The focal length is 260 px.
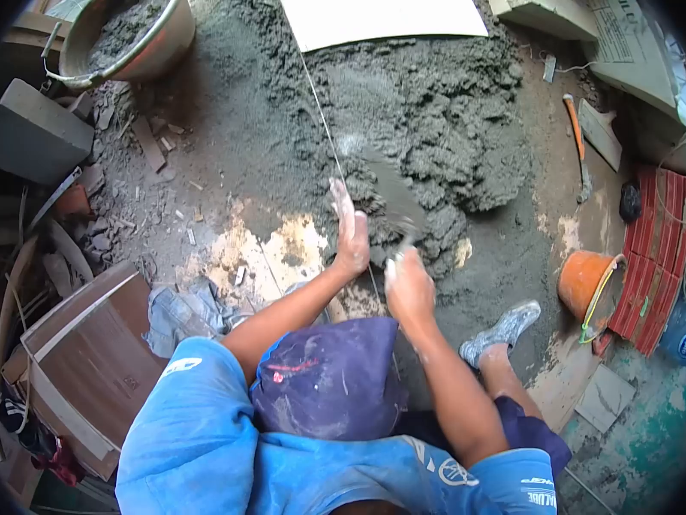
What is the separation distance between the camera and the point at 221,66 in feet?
1.250

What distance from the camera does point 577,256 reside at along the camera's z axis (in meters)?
0.598

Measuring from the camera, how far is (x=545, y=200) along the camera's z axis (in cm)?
57.0

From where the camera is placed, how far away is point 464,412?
0.930ft

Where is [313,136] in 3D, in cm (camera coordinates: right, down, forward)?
(-5.3, -22.0, 44.5)

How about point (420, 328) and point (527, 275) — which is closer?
point (420, 328)

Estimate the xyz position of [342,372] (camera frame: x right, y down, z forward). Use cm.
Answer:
(-0.1, 8.8, 18.9)

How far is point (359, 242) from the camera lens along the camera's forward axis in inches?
15.34

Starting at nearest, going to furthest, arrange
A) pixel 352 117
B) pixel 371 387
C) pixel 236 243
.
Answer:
pixel 371 387
pixel 352 117
pixel 236 243

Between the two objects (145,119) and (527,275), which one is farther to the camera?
(527,275)

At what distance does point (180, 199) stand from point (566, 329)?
137.3 centimetres

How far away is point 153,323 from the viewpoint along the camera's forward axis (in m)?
0.441

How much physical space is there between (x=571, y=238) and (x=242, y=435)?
0.986 meters

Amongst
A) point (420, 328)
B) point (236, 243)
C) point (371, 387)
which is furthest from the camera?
point (236, 243)

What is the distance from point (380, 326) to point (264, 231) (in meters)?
0.368

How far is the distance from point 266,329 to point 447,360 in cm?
26.8

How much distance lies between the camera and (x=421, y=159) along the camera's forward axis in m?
0.436

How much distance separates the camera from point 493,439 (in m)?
0.253

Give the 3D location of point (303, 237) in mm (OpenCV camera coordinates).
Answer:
(-81, -40, 530)

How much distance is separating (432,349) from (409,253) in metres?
0.156

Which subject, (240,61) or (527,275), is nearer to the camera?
(240,61)

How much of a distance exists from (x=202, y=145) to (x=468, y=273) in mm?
656

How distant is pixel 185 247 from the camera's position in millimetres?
504
